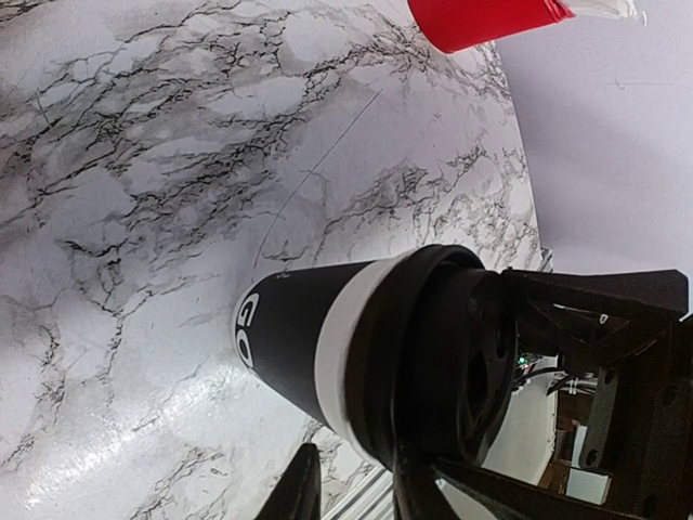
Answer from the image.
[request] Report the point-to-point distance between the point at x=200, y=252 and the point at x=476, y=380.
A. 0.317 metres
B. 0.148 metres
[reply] B
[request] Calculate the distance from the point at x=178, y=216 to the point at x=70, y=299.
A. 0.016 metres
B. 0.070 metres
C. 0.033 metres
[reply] B
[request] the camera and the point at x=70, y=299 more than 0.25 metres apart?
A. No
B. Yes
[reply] A
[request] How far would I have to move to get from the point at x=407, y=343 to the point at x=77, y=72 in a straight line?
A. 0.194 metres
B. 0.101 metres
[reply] A
